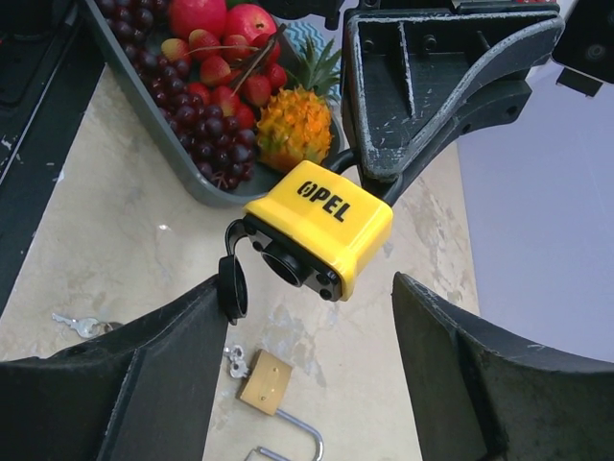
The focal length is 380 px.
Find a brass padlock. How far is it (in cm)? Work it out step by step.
Location: (263, 391)
Edge pixels: (255, 407), (276, 357)
Apparent size = √((276 - 255)² + (407 - 357)²) = 54 px
Physical size ≈ 5.5 cm
Distance = focal length · physical size / apparent size = 380 · 5.5 / 54 = 38.7 cm
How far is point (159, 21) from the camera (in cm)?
45.8
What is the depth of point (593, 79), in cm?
20.7
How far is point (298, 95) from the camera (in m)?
0.47
